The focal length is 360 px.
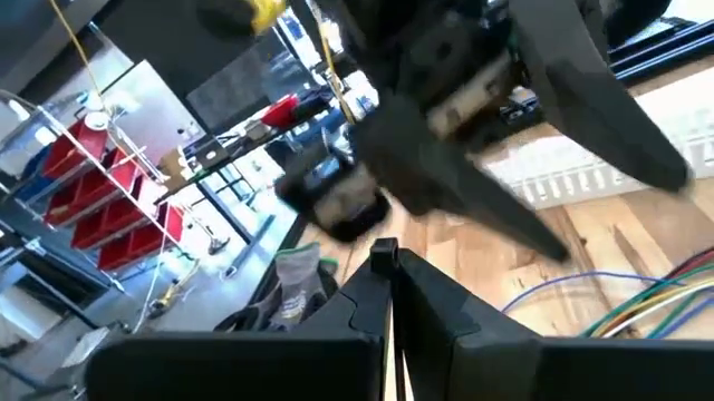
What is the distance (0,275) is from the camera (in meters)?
3.344

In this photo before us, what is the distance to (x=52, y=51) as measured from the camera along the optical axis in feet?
11.262

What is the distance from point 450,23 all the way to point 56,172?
480.6 cm

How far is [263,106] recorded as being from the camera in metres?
3.677

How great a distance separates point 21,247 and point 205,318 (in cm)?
203.9

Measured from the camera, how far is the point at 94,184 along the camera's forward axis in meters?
3.762

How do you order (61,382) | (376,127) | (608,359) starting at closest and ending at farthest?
(608,359)
(376,127)
(61,382)

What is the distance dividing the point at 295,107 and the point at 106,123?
2560 mm

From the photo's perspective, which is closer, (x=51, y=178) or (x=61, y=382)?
(x=61, y=382)

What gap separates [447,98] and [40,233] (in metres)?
5.035

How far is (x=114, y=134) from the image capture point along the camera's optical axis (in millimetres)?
3655

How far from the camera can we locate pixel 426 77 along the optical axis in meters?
0.157

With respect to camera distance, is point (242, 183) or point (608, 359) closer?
point (608, 359)

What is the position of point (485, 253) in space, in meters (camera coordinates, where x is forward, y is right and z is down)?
(0.418, 0.146, 0.057)

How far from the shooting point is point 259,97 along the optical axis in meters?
3.626

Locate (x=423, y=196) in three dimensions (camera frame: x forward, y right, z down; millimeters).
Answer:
(158, 28, -3)

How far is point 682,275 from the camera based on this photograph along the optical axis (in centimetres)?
28.0

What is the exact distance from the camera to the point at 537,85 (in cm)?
14.2

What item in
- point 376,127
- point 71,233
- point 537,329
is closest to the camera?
point 376,127

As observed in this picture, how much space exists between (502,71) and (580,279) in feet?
0.832

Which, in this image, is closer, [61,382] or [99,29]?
[61,382]

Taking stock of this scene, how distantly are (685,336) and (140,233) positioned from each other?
4.525 m

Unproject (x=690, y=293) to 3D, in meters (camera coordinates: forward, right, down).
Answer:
(0.269, 0.248, 0.067)
